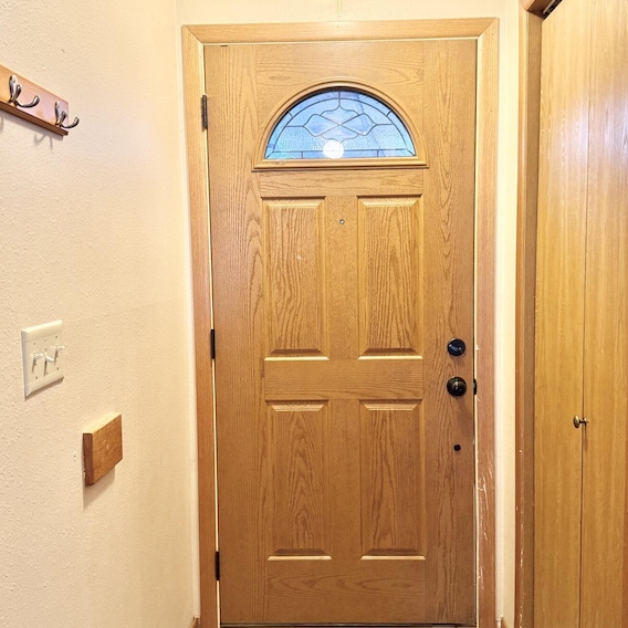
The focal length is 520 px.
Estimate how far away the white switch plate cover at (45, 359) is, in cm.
95.2
